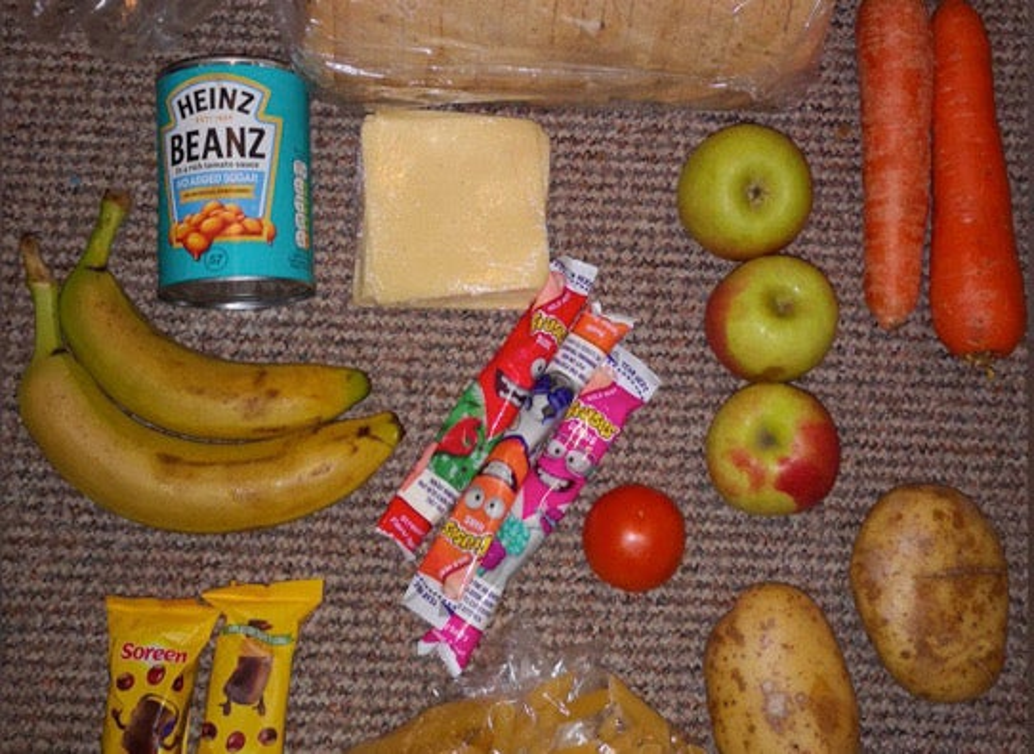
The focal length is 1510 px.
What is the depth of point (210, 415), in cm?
67.1
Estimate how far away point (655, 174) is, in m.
0.727
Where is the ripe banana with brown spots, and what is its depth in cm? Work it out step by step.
Pixel: (182, 462)
Edge pixels: (18, 394), (342, 497)
Apparent size = sqrt((342 - 18)**2 + (497 - 394)**2) = 340 px
Physical size ~ 15.1 cm
Depth = focal length * physical size / apparent size = 1510 * 15.1 / 340 = 67.1 cm
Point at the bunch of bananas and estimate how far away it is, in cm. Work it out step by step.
Pixel: (182, 409)
Edge pixels: (37, 340), (353, 489)
Apparent size = sqrt((353 - 37)**2 + (489 - 340)**2) = 349 px
Physical size ~ 15.6 cm
Depth = focal length * physical size / apparent size = 1510 * 15.6 / 349 = 67.5 cm
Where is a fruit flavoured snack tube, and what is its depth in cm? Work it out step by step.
Pixel: (544, 499)
Edge pixels: (441, 659), (636, 357)
Apparent size = sqrt((636 - 441)**2 + (659 - 357)**2) = 359 px
Physical size ~ 16.5 cm
Depth = focal length * physical size / apparent size = 1510 * 16.5 / 359 = 69.4 cm
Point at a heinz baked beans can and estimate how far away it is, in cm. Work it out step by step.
Pixel: (233, 184)
Edge pixels: (229, 58), (237, 308)
Apparent size = sqrt((237 - 229)**2 + (308 - 58)**2) = 250 px
Physical size ~ 10.9 cm
Depth = focal length * physical size / apparent size = 1510 * 10.9 / 250 = 65.8 cm
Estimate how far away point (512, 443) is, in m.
0.692
